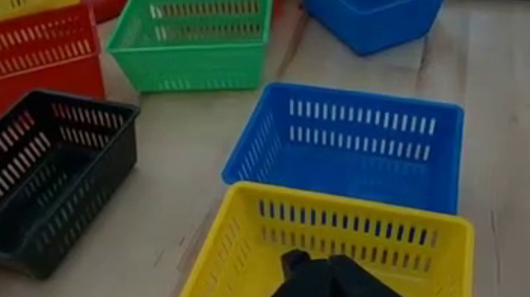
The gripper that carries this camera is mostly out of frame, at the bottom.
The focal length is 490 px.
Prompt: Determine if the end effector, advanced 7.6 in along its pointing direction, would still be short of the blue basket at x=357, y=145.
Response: yes

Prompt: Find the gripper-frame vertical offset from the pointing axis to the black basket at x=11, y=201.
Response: You'd move 3.4 in down.

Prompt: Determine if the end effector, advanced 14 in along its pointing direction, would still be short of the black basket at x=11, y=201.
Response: no

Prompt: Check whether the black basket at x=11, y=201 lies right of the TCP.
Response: no

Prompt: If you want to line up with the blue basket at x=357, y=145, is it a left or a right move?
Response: Right, as far as I can tell.

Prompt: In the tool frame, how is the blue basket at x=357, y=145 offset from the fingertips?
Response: Shift 1.8 in right, 1.7 in down and 12.2 in forward.

